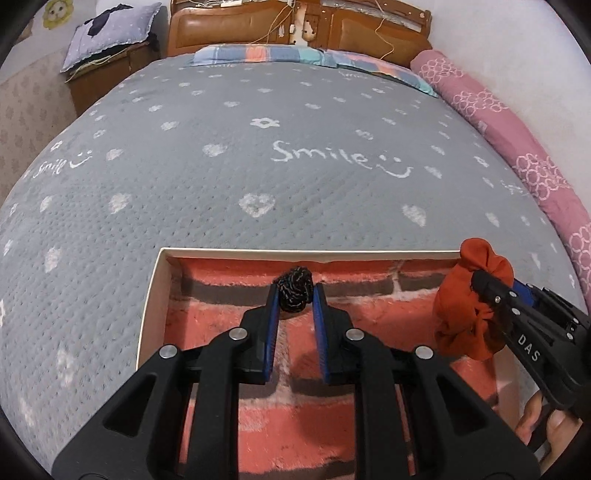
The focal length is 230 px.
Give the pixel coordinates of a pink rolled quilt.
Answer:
(517, 147)

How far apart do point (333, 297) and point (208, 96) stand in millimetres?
536

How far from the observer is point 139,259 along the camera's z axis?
185 mm

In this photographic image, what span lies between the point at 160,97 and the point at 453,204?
0.73 metres

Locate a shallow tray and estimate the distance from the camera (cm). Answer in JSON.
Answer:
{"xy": [151, 295], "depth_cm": 13.5}

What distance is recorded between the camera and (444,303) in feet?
0.48

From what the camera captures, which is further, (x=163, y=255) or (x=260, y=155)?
(x=260, y=155)

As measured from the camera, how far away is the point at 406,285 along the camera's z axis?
19.8 cm

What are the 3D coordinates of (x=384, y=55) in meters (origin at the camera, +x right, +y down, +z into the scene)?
(0.555, -1.120, 1.011)

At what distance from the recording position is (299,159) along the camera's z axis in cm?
30.9

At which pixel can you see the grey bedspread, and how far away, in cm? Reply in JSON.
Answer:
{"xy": [258, 166], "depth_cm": 29.0}

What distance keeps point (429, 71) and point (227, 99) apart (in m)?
1.19

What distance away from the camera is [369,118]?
46.2cm

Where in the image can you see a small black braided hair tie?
(294, 286)

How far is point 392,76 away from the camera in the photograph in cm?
85.8

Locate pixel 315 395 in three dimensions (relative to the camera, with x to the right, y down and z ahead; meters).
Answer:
(0.015, 0.115, 0.135)

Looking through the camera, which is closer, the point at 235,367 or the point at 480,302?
the point at 235,367

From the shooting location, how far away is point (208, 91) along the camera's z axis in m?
0.49

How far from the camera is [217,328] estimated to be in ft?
0.51

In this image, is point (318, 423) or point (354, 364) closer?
point (354, 364)

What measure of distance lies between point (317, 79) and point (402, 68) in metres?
0.77
